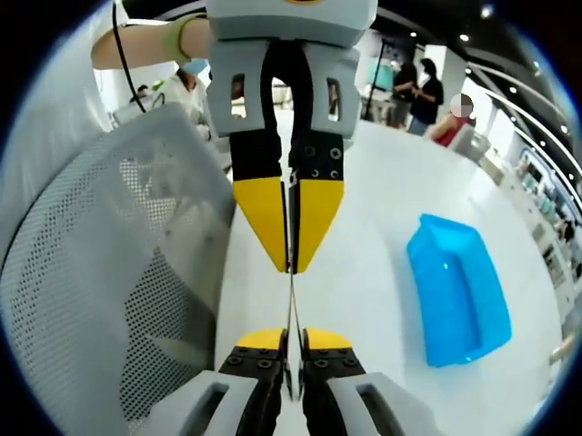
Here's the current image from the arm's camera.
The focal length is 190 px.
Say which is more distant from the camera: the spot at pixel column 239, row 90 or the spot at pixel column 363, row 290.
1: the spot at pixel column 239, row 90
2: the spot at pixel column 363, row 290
2
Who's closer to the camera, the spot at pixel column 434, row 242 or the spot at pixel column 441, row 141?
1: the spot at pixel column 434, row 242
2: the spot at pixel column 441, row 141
1
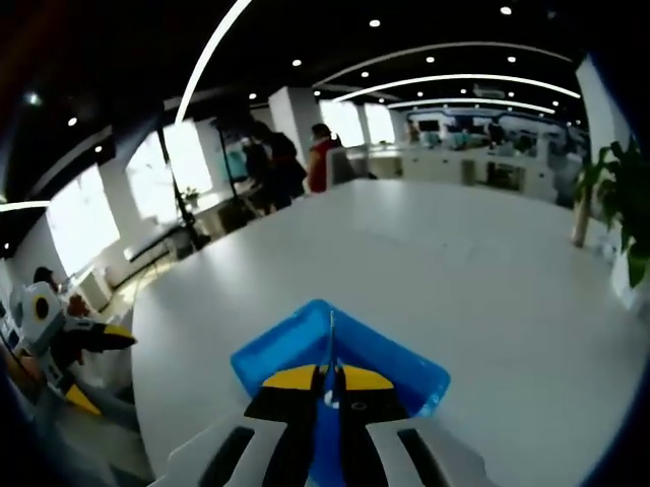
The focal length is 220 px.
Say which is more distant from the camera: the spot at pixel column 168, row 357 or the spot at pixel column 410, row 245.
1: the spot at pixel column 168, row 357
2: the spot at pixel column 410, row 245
2
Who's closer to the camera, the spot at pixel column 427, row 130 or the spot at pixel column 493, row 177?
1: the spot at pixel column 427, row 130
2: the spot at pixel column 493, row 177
2
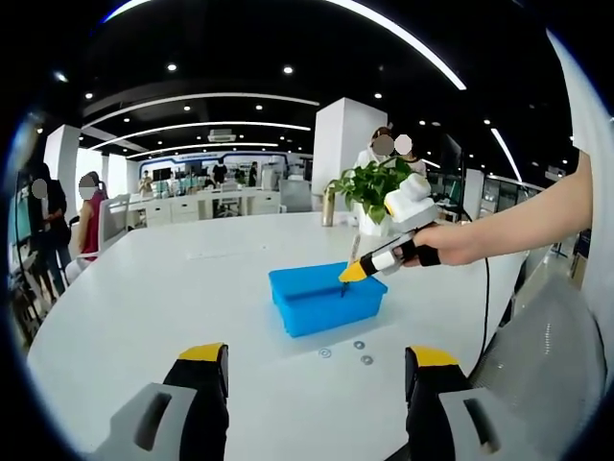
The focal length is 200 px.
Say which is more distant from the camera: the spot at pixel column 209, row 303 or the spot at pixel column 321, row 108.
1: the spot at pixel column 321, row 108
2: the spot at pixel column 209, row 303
1
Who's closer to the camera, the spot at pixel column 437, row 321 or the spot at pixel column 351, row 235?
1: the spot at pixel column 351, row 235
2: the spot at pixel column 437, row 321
2
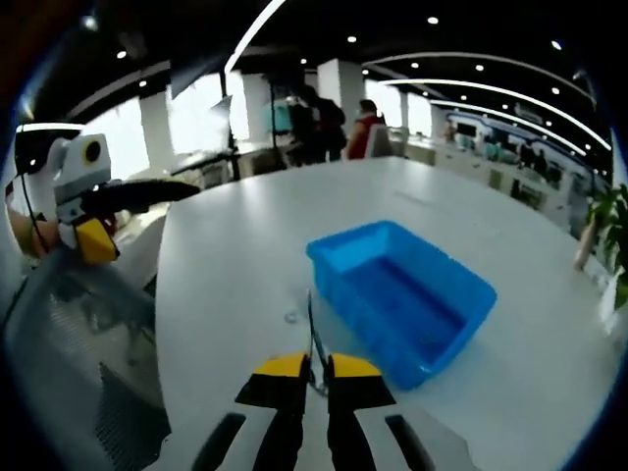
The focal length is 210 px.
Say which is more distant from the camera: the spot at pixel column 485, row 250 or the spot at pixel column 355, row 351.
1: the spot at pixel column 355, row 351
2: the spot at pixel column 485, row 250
2
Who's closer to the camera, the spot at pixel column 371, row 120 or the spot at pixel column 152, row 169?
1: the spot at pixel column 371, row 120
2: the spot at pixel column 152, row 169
1
